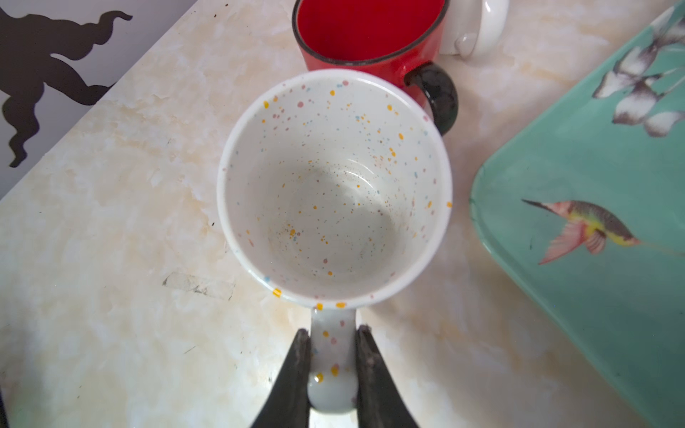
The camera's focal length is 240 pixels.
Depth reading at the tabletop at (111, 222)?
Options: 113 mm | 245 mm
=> 245 mm
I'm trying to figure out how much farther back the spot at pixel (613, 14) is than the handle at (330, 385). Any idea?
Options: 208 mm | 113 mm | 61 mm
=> 113 mm
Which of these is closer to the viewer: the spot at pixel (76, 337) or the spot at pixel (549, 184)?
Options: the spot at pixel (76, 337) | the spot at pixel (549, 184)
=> the spot at pixel (549, 184)
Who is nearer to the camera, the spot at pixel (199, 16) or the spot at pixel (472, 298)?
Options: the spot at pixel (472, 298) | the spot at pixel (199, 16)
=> the spot at pixel (472, 298)
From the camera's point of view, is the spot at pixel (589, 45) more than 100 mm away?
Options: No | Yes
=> Yes
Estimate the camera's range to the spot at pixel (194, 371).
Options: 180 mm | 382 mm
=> 180 mm
